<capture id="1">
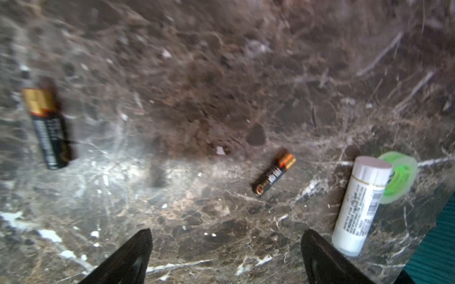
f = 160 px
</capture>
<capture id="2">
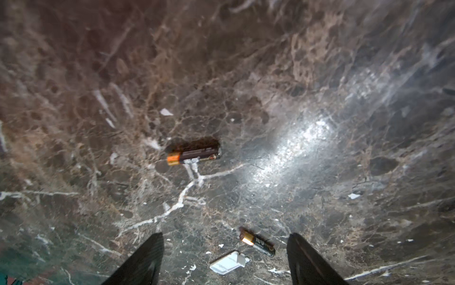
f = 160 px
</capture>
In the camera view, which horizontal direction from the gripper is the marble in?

right

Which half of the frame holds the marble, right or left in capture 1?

right

